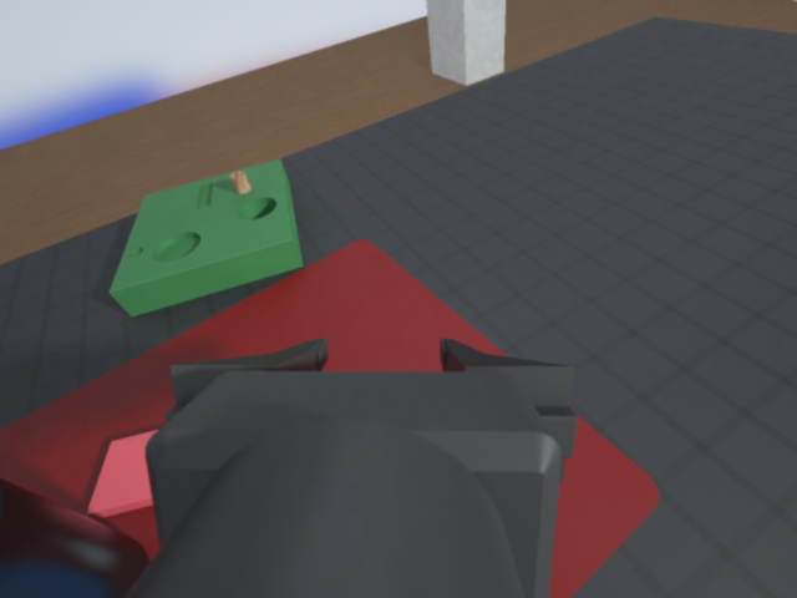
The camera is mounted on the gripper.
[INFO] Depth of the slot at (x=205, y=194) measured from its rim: 0.004 meters
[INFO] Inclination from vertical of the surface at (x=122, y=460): 90 deg
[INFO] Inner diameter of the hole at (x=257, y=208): 0.042 meters
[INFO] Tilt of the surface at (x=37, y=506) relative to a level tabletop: 89 deg
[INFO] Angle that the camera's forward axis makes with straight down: 45 deg
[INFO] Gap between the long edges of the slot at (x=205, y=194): 0.015 meters
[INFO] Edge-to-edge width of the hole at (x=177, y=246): 0.047 meters
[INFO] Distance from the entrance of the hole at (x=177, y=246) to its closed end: 0.008 meters
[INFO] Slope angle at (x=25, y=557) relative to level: 90 deg
